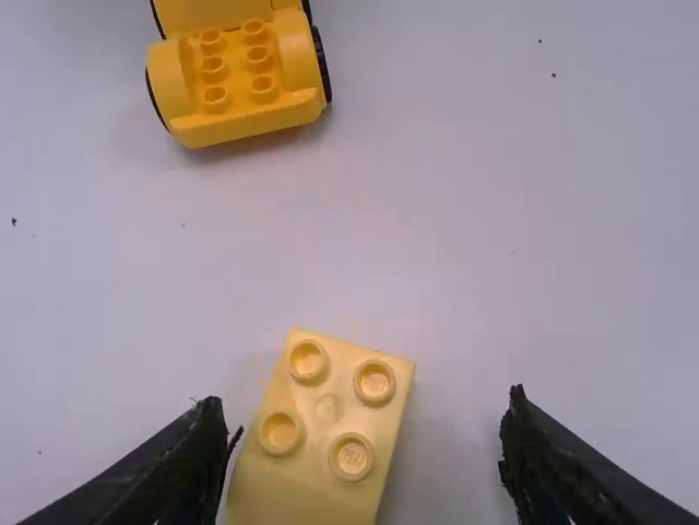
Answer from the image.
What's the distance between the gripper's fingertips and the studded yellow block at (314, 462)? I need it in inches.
0.5
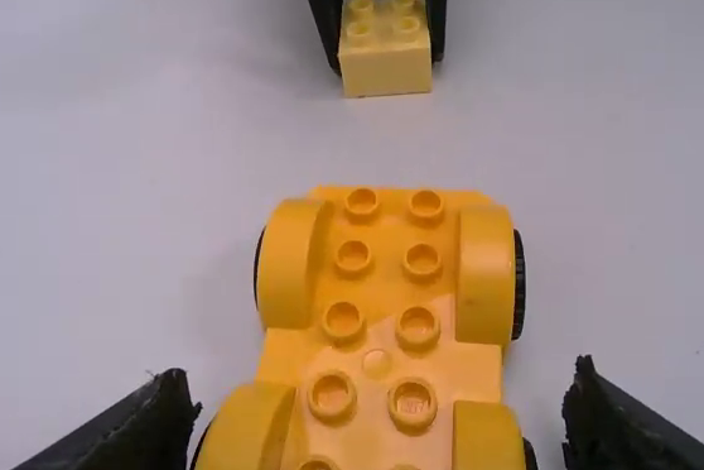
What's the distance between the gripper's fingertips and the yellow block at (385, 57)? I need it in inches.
4.7
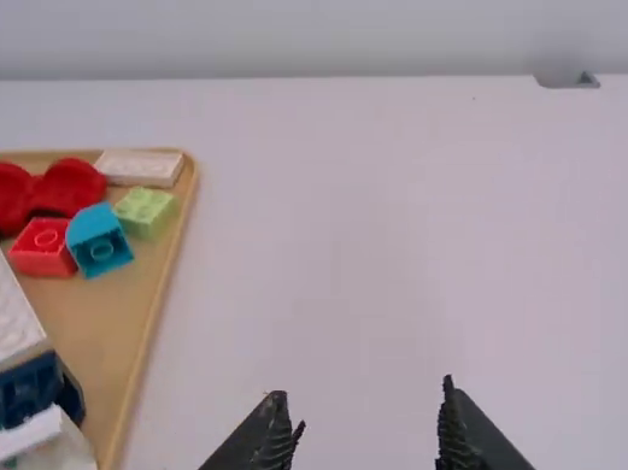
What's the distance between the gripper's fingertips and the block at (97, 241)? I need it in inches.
10.1
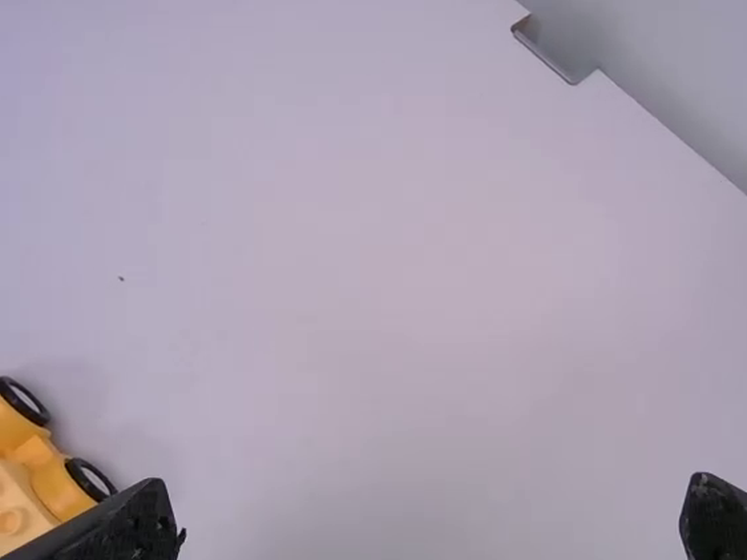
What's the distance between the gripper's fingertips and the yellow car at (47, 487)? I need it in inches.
7.2
